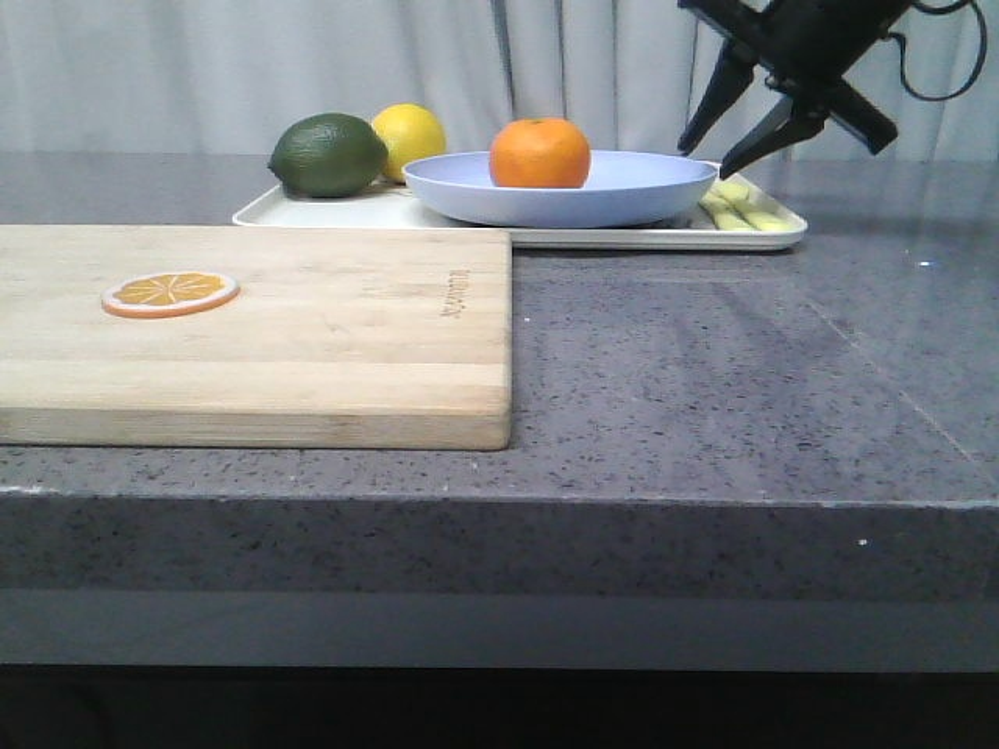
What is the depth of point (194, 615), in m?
0.286
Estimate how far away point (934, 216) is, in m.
0.837
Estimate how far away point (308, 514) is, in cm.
24.5
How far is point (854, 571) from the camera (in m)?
0.250
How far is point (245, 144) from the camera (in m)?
0.835
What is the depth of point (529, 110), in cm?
80.5
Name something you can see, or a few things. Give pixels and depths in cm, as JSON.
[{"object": "green lime", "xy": [331, 155], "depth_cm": 58.5}]
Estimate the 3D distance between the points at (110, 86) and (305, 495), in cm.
74.1
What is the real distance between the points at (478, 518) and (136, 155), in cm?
76.4
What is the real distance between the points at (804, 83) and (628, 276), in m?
0.157
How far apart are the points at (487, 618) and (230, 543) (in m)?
0.097
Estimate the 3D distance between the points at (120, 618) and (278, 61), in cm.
68.8
